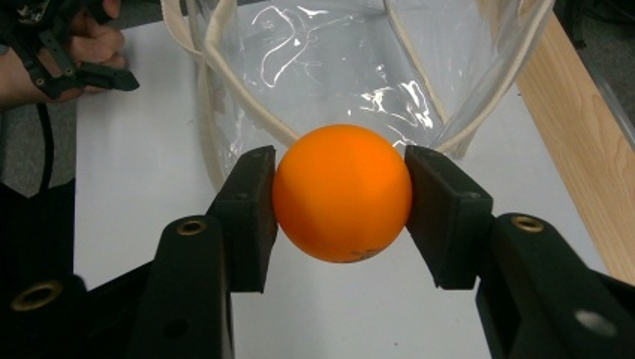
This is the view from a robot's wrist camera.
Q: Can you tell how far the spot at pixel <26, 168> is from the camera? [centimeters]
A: about 110.5 centimetres
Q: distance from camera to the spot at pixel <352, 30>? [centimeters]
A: about 38.8 centimetres
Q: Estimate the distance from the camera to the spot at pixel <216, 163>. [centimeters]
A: about 22.5 centimetres
